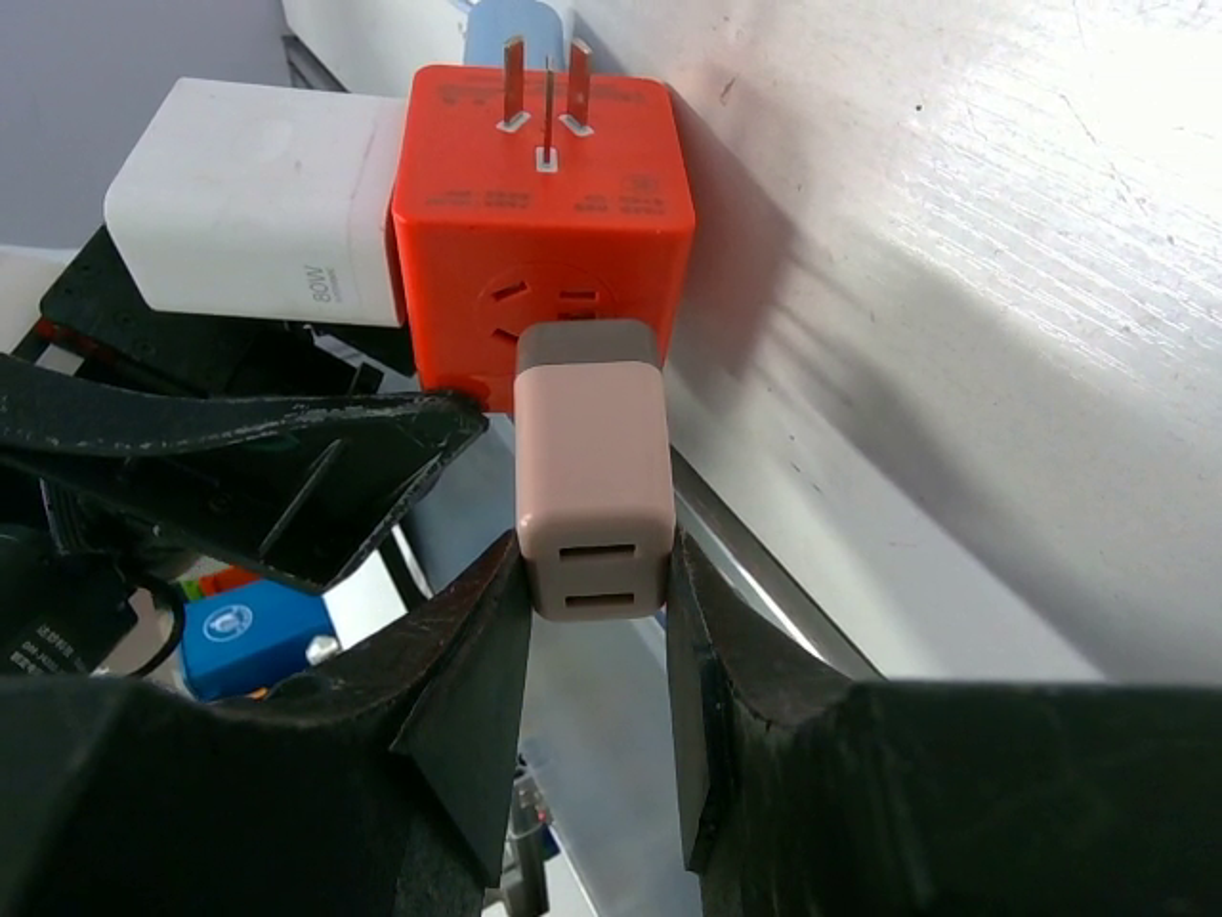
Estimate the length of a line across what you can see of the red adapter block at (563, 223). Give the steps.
Physical size ~ 5.9 cm
Edges: (400, 250), (692, 203)
Apparent size = sqrt((692 - 400)**2 + (250 - 203)**2) = 296 px
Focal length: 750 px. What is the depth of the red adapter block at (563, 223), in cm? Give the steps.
Distance from the camera = focal length * physical size / apparent size = 750 * 5.9 / 296 = 14.9 cm
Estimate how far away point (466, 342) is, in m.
0.167
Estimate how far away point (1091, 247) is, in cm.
10.6
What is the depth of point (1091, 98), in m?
0.100
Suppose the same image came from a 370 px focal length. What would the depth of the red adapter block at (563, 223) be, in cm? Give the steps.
Distance from the camera = focal length * physical size / apparent size = 370 * 5.9 / 296 = 7.4 cm
